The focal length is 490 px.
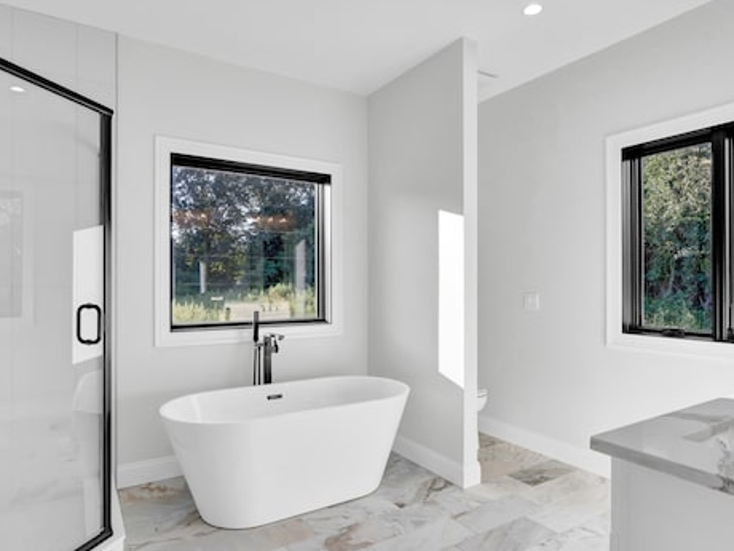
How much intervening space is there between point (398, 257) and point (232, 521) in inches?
76.1

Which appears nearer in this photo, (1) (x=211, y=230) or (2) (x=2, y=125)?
(2) (x=2, y=125)

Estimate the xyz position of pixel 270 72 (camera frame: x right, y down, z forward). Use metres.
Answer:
(-0.67, -1.39, 3.36)

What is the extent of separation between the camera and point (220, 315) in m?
3.29

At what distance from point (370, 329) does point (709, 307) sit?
210cm

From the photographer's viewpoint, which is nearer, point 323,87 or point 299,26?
point 299,26

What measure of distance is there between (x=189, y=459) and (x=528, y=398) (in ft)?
7.56

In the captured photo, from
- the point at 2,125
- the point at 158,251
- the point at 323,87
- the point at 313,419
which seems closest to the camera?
the point at 2,125

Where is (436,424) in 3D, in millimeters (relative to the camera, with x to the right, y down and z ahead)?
(433, 934, 3090)

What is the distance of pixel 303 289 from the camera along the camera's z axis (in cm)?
366

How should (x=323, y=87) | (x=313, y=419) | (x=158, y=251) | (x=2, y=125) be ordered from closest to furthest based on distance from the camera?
(x=2, y=125) < (x=313, y=419) < (x=158, y=251) < (x=323, y=87)

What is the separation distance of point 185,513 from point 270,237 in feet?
6.03

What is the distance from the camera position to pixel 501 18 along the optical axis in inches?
106

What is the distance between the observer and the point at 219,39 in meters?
2.89

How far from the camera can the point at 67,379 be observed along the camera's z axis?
2.10m

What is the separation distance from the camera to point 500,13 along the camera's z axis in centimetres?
264

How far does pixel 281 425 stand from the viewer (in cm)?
235

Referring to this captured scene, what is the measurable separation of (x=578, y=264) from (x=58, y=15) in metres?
3.34

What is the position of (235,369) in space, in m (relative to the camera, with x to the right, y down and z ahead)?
(-0.88, 0.63, 3.23)

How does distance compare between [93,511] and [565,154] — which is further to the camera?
[565,154]

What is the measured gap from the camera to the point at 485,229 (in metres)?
3.84

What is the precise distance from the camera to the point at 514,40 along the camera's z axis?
2.93 metres

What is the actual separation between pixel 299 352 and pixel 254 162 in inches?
53.4
